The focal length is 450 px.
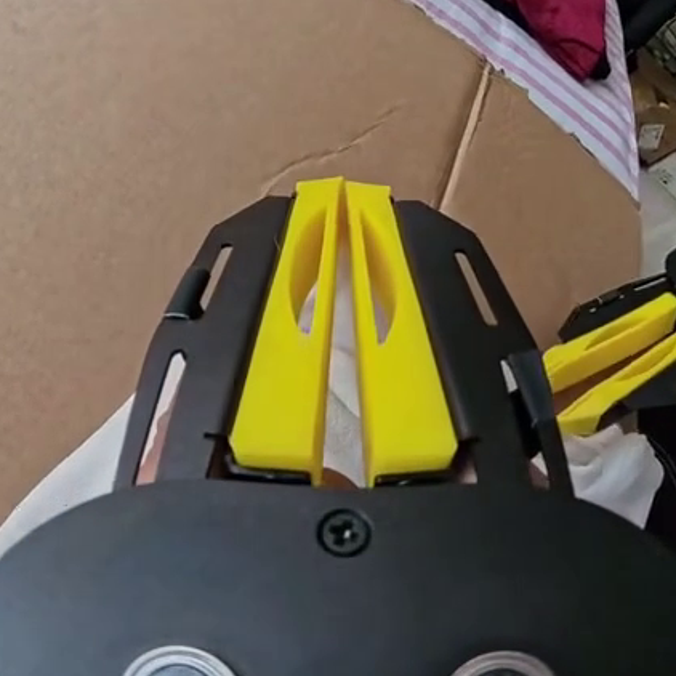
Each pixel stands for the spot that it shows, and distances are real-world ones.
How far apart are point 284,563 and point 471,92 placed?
48.6cm

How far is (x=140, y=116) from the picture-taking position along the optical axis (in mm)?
284

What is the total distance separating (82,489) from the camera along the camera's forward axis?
0.759ft

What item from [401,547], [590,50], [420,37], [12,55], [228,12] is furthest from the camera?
[590,50]

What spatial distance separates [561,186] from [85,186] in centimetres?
47.9

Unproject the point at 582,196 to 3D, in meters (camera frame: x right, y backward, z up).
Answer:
(0.296, -0.478, 0.152)

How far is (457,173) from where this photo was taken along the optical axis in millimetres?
393

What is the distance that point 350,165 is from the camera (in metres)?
0.35

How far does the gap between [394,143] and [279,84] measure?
0.378ft

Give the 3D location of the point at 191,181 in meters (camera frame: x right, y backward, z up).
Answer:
(-0.105, -0.296, 0.106)

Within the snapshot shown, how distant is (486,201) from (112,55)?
35.9 centimetres

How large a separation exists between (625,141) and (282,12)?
1.849ft

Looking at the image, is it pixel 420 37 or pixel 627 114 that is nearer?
pixel 420 37

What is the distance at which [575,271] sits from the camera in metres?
0.45

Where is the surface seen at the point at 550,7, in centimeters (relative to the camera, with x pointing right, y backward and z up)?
(34.7, -52.6, 49.0)

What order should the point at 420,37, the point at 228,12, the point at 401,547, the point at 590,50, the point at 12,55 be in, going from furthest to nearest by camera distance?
the point at 590,50, the point at 420,37, the point at 228,12, the point at 12,55, the point at 401,547

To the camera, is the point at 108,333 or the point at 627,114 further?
the point at 627,114

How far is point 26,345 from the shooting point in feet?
0.80

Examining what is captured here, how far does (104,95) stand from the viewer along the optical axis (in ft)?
0.90

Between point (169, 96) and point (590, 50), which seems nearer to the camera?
point (169, 96)

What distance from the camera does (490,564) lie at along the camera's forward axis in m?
0.06

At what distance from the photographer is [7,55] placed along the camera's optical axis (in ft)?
0.80

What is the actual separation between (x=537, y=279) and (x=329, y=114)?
254 mm
